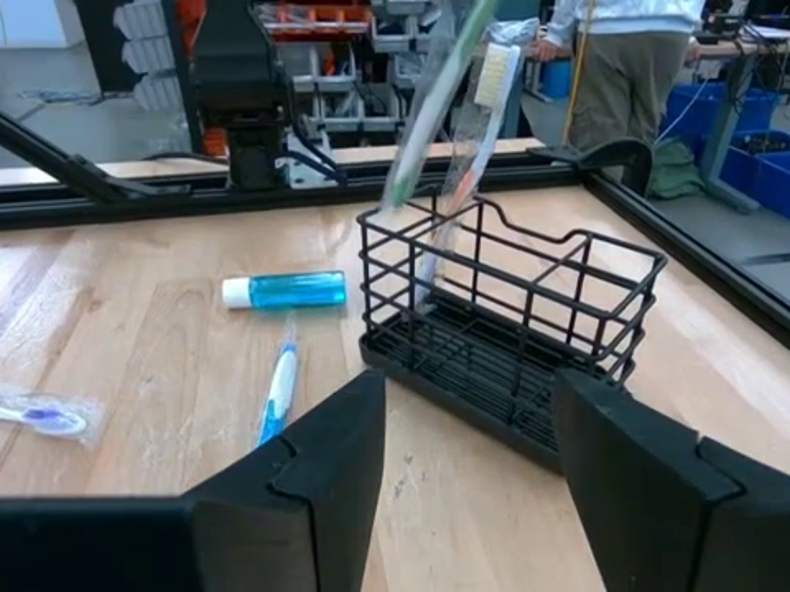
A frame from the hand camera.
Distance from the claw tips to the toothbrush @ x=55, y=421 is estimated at 11.2 in.
